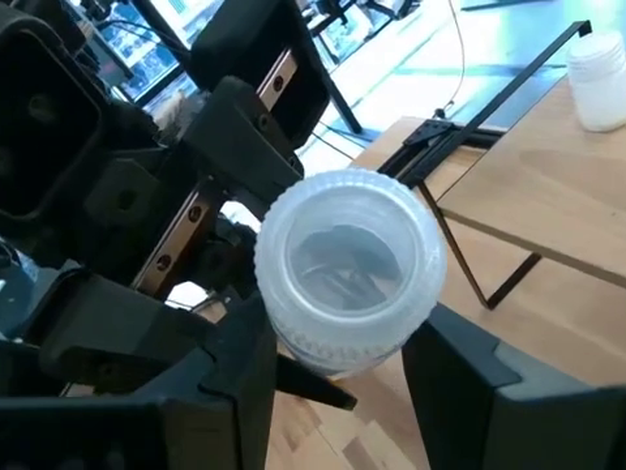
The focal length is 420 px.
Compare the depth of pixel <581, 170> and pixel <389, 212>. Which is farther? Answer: Pixel <581, 170> is further.
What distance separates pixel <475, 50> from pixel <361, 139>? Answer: About 88.5 centimetres apart.
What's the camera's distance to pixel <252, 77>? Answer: About 16.2 centimetres from the camera.
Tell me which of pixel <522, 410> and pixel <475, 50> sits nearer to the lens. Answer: Pixel <522, 410> is closer to the camera.
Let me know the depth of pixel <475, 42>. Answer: Pixel <475, 42> sits about 271.8 centimetres away.
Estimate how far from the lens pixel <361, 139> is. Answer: I'd say 268.1 centimetres.
